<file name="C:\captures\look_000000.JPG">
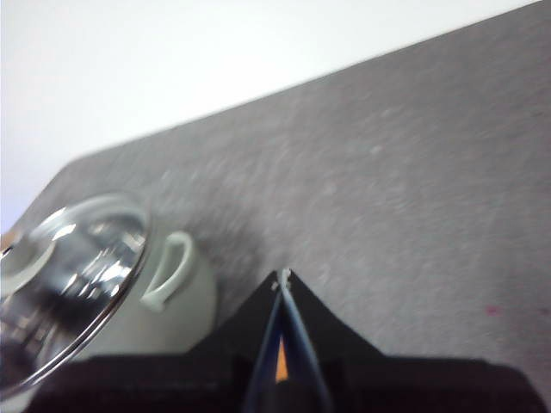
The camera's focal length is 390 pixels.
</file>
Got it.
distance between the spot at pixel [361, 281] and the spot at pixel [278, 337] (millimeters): 287
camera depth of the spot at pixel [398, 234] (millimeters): 410
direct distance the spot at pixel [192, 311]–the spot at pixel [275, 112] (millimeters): 455
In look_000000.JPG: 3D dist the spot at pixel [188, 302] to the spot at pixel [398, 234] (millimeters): 224
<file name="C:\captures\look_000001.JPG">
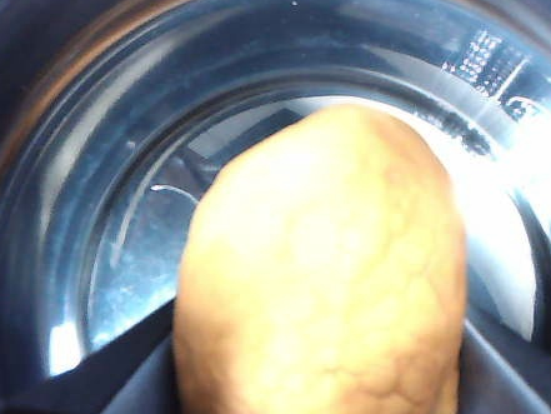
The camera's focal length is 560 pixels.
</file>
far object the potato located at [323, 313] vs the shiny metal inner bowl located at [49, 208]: shiny metal inner bowl
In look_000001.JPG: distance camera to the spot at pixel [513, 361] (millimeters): 98
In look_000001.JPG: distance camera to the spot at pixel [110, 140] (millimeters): 169
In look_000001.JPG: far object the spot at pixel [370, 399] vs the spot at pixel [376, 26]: spot at pixel [376, 26]
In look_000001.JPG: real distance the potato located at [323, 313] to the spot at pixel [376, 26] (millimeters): 91
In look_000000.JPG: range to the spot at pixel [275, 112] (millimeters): 728
